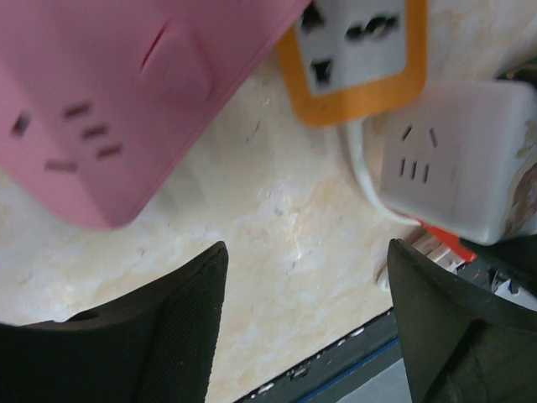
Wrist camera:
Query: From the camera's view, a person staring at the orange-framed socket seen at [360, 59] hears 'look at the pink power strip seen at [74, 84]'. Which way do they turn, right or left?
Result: left
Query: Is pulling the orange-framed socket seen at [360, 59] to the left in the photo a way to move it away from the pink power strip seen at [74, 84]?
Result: no
